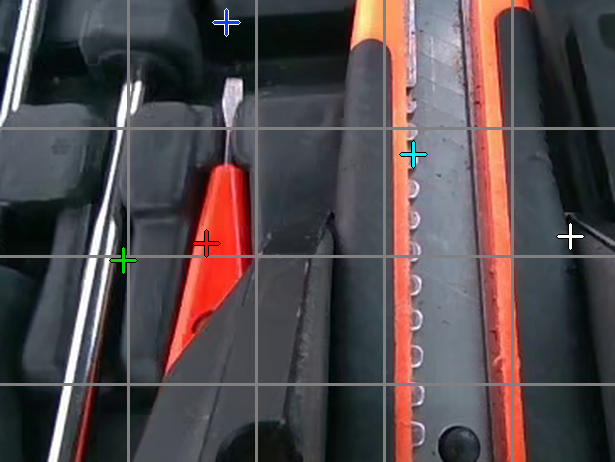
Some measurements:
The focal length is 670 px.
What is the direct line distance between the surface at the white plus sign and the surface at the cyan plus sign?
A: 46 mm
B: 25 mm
B: 25 mm
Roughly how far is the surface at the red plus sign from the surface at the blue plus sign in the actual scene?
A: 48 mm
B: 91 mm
A: 48 mm
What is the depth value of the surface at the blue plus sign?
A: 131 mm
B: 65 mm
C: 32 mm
A: 131 mm
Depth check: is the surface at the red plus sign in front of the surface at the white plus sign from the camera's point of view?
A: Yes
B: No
B: No
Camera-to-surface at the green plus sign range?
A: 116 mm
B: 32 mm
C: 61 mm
A: 116 mm
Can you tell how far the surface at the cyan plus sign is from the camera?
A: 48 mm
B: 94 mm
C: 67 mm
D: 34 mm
B: 94 mm
